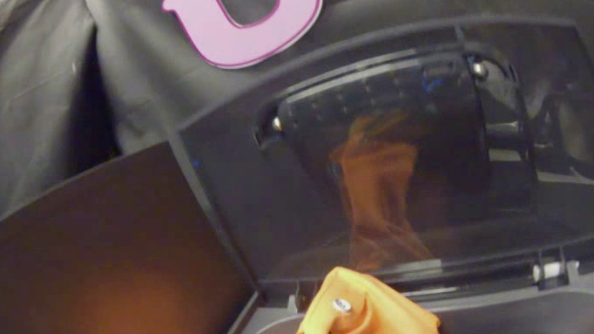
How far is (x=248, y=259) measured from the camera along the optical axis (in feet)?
0.909

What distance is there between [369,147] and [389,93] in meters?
0.047

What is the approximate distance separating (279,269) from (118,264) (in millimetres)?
157

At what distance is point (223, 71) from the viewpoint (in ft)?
1.515

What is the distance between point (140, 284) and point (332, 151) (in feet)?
0.641

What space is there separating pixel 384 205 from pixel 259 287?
6.69 inches

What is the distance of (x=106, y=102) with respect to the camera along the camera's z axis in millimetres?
593

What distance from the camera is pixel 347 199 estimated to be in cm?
21.9

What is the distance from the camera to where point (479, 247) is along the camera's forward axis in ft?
0.620

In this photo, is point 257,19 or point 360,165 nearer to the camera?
point 360,165

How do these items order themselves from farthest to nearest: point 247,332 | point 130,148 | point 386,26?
1. point 130,148
2. point 386,26
3. point 247,332

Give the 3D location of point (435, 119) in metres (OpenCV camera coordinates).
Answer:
(0.090, -0.040, 0.173)

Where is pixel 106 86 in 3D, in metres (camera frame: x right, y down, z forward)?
(-0.475, -0.261, 0.577)

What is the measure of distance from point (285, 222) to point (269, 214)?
0.053 feet

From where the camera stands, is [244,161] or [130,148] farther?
[130,148]

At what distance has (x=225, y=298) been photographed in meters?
0.260

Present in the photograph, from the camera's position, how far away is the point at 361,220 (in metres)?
0.221

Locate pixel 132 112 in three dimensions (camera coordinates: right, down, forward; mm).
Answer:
(-374, -163, 571)

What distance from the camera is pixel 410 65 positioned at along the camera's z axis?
0.549ft

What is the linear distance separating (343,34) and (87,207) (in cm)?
37.9

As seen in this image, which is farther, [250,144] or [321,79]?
[250,144]

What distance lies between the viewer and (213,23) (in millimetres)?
426

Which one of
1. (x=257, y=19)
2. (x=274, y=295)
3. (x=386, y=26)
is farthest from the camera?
(x=257, y=19)
